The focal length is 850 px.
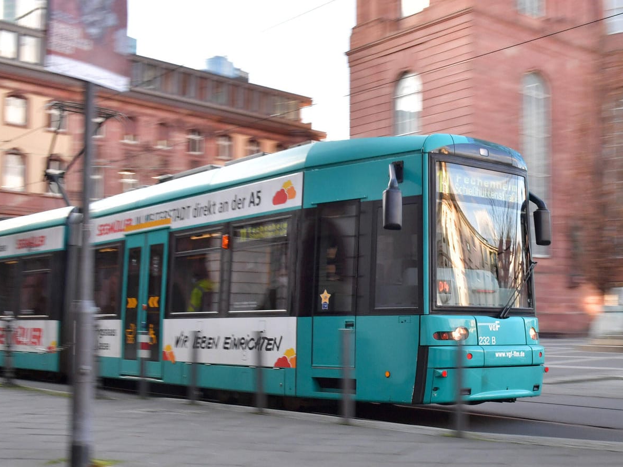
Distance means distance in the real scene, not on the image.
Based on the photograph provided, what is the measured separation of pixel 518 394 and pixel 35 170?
4433 cm

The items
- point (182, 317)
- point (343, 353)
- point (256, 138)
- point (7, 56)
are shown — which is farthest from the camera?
point (256, 138)

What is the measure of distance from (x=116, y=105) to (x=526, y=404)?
44.7 meters

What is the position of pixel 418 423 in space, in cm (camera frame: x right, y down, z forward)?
(119, 213, 954)

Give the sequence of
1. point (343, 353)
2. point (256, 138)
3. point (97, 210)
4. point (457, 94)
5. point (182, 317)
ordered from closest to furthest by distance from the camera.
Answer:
point (343, 353), point (182, 317), point (97, 210), point (457, 94), point (256, 138)

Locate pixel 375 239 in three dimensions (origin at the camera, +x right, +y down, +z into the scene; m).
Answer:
(0.69, 0.06, 9.20)

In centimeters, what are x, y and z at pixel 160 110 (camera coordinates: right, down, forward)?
(-977, -796, 5540)

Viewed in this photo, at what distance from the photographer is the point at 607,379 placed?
16.1 metres

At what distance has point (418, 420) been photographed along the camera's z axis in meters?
9.74

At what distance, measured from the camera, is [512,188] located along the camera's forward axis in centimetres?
973

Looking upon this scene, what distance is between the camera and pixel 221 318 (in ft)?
36.7

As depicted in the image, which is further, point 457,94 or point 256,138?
point 256,138

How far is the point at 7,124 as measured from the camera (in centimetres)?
4796

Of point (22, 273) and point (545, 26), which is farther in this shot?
point (545, 26)

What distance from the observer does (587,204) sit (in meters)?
34.9

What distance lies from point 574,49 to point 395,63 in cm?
932

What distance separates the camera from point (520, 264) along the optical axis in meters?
9.58

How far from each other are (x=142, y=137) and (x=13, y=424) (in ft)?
152

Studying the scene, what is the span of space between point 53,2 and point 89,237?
1.63 m

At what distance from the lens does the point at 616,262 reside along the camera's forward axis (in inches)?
1362

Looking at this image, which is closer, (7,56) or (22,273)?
(22,273)

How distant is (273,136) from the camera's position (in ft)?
203

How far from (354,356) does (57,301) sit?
28.1 ft
